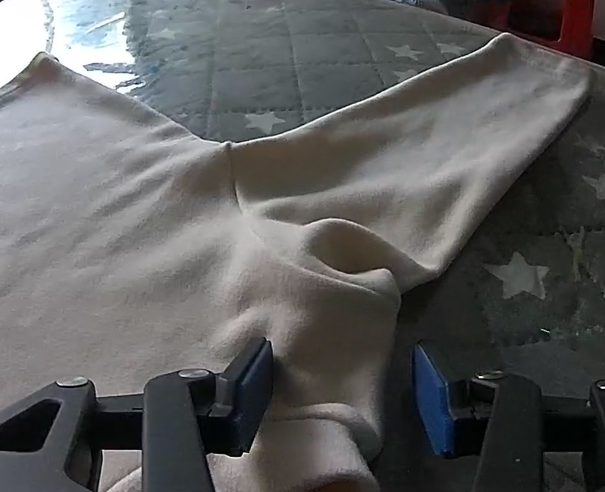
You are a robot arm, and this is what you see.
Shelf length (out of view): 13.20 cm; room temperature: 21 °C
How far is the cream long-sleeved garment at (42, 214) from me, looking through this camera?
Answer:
232 millimetres
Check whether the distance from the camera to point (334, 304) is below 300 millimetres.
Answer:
yes
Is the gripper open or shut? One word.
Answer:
Open
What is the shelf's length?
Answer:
13.20 cm
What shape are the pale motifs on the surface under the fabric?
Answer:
They are shaped like five-pointed stars.
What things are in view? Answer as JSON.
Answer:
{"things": ["cream garment", "grey surface with a star pattern", "gripper jaws", "red object"]}
